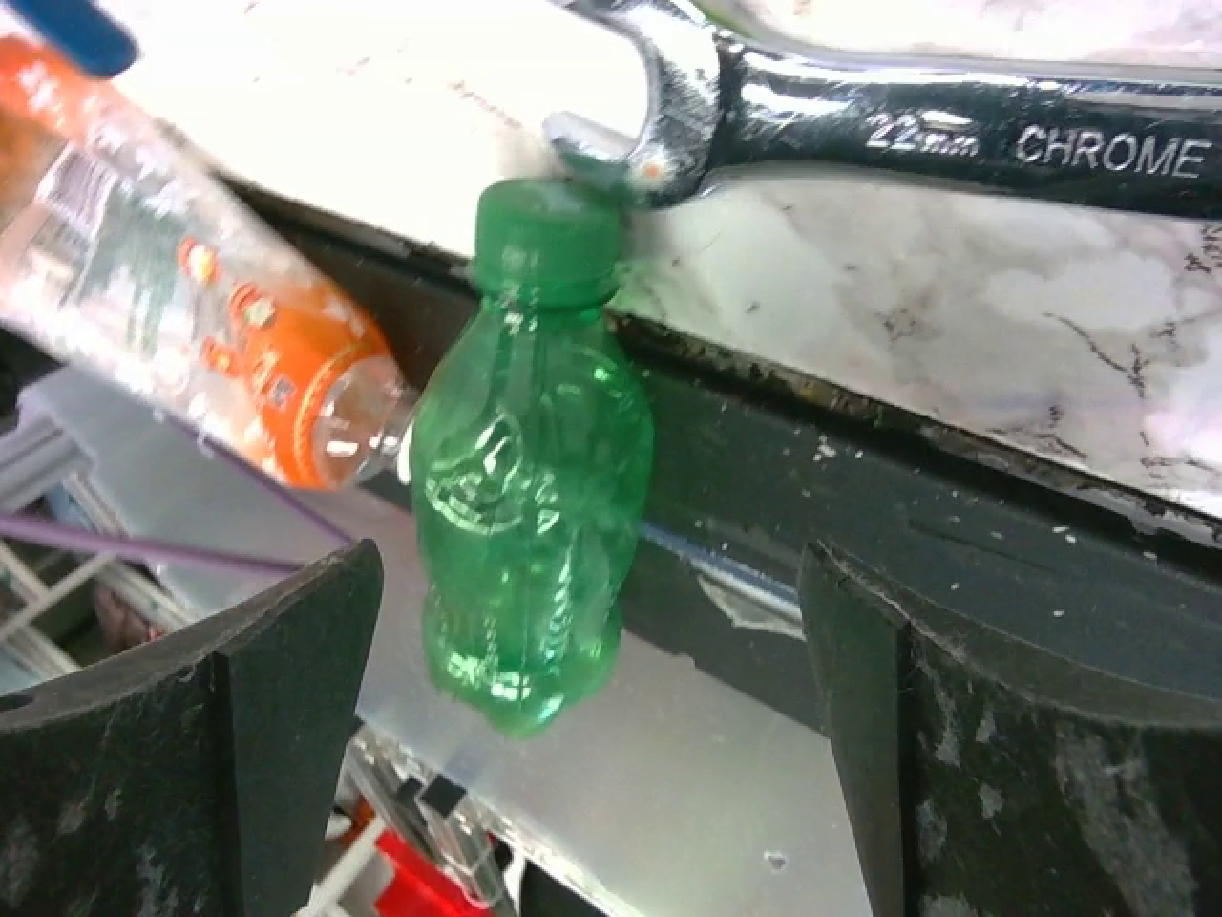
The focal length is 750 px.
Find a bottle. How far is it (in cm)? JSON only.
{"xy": [531, 438], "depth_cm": 16.4}
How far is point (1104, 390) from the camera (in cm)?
12.9
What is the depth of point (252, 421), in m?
0.231
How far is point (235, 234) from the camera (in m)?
0.218
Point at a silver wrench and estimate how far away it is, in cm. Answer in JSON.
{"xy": [1121, 138], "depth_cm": 10.2}
